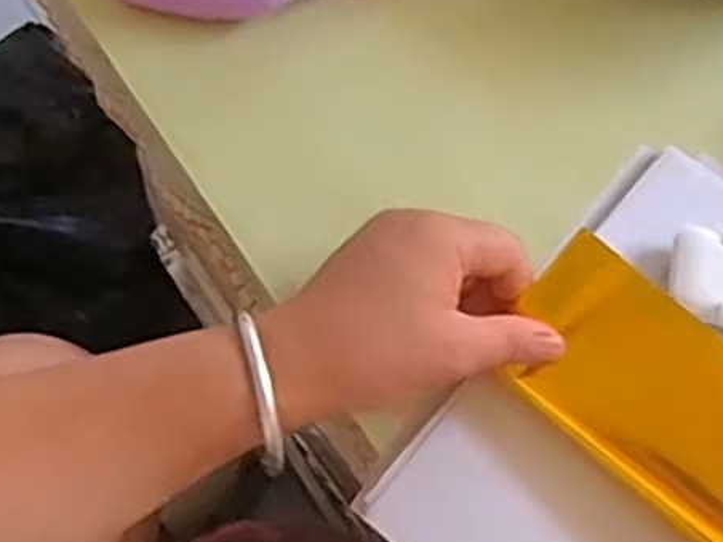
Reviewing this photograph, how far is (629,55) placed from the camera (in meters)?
0.54

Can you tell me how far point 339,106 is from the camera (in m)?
0.51

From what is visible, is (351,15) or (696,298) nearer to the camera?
(696,298)

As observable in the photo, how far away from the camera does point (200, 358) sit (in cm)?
37.9

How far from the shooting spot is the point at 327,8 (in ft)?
1.72

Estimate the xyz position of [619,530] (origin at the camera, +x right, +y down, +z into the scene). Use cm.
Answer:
(10.9, 10.8, 41.5)

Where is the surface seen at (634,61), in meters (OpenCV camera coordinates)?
(0.156, -0.120, 0.543)

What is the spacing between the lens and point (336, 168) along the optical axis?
1.648 ft

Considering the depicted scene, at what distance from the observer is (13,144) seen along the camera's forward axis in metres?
0.87

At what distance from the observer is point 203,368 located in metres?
0.38

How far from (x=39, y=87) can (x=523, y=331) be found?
58.3cm

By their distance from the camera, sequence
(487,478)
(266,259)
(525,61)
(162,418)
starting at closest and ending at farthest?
(162,418) < (487,478) < (266,259) < (525,61)

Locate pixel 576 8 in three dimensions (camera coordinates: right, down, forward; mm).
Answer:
(127, -155, 558)

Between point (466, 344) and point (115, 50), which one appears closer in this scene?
point (466, 344)

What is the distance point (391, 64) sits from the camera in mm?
524

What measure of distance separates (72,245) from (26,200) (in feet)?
0.18

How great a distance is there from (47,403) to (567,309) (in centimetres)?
21.4

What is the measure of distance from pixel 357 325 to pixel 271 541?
0.30m

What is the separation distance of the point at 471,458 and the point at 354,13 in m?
0.25

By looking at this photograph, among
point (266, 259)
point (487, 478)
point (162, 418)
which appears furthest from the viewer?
point (266, 259)

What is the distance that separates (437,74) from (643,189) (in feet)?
0.42

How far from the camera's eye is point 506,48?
1.781ft
